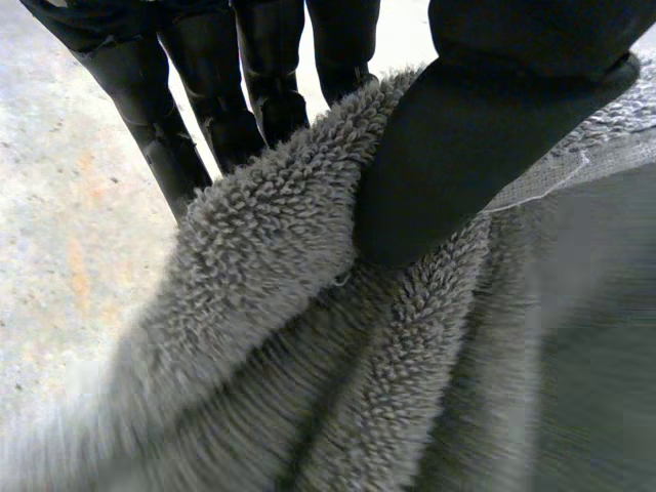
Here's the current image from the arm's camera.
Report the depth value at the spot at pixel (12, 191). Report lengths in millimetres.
I'd say 627 millimetres.
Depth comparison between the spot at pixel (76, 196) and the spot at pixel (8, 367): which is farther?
That would be the spot at pixel (76, 196).
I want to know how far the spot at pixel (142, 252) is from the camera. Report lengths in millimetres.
The depth is 615 millimetres.
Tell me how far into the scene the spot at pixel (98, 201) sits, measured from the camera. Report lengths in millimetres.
Approximately 635 millimetres.
